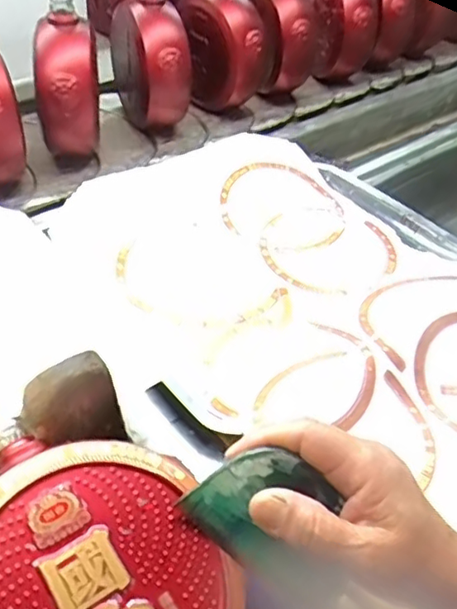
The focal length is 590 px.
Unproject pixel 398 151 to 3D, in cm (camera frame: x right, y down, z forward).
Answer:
(25.3, -22.7, 88.7)

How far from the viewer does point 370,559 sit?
26.4 centimetres

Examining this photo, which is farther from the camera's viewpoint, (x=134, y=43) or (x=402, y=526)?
(x=134, y=43)

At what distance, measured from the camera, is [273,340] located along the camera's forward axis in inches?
21.19

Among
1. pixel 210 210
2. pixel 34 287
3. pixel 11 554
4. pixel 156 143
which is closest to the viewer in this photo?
pixel 11 554

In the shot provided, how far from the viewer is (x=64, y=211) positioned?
0.594 m

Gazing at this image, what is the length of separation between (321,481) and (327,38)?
761 millimetres

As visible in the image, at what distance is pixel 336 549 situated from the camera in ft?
0.873

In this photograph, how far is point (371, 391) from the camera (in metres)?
0.469

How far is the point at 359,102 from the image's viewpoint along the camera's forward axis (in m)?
0.847

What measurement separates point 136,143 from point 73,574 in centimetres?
56.1

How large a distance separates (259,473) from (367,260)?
0.372m

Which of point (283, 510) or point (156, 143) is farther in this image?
point (156, 143)

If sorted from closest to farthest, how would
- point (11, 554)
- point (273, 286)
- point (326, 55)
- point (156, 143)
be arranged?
point (11, 554)
point (273, 286)
point (156, 143)
point (326, 55)

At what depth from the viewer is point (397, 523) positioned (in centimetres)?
26.8

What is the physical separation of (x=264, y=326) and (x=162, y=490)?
278 millimetres

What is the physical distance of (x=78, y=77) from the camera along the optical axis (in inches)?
23.49

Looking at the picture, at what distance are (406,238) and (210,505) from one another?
0.451 metres

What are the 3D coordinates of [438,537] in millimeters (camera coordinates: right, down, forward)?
(97, 108, 272)

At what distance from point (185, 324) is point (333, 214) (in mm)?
237

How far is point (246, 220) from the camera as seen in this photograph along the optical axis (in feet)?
2.095

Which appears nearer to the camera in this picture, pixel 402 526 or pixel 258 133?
pixel 402 526

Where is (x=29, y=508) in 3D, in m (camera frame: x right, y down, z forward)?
(-0.087, 0.089, 0.256)
